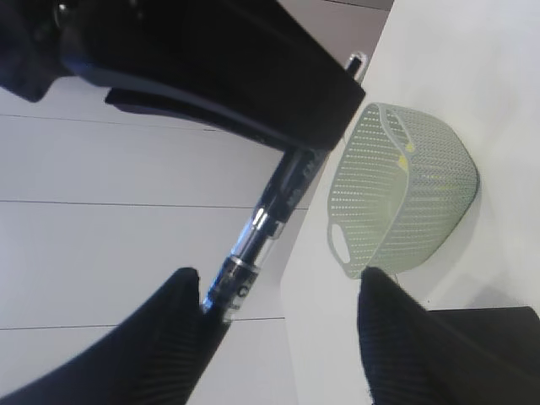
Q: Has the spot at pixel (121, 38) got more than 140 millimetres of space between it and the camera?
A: no
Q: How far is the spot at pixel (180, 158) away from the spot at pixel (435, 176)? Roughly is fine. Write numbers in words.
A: one thousand one hundred thirty-eight millimetres
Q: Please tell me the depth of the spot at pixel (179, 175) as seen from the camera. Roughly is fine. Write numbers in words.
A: one thousand three hundred ninety-two millimetres
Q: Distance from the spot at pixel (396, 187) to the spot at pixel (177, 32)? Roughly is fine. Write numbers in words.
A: five hundred thirty-five millimetres
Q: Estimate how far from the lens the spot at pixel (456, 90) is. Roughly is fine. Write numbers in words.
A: four hundred eighty-two millimetres
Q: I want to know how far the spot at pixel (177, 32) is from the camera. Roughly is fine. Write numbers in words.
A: ninety-five millimetres
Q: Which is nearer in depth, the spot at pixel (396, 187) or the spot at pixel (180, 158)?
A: the spot at pixel (396, 187)
